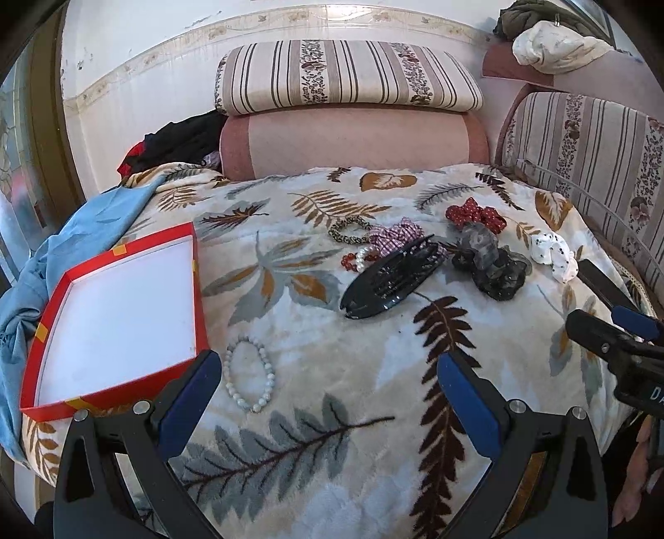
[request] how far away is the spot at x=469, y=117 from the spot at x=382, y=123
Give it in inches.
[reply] 12.2in
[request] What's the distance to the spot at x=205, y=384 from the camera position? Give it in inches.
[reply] 3.5in
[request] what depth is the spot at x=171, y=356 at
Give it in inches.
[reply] 7.4in
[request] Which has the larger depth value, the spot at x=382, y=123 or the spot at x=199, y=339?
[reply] the spot at x=382, y=123
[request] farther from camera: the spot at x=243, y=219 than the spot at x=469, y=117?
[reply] no
